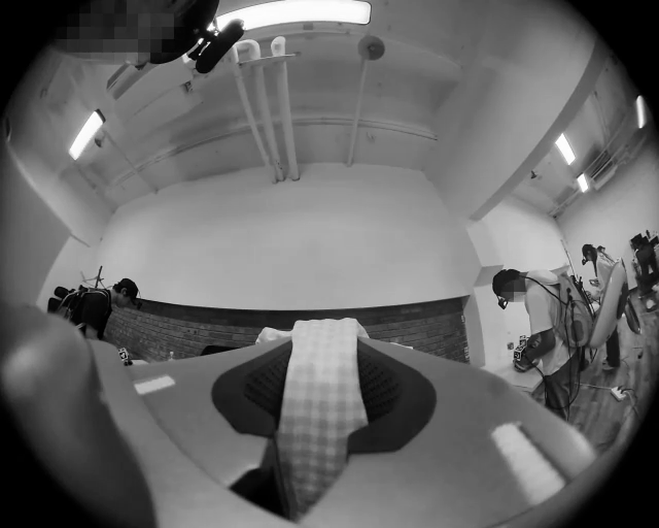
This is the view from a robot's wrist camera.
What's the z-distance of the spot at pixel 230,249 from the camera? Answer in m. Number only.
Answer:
1.26
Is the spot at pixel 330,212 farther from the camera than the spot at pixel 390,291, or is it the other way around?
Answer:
spot at pixel 330,212
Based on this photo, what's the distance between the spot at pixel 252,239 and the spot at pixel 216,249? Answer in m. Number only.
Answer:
0.37
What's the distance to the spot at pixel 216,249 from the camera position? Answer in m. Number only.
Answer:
1.26
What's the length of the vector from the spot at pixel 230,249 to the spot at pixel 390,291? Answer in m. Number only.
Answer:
1.44
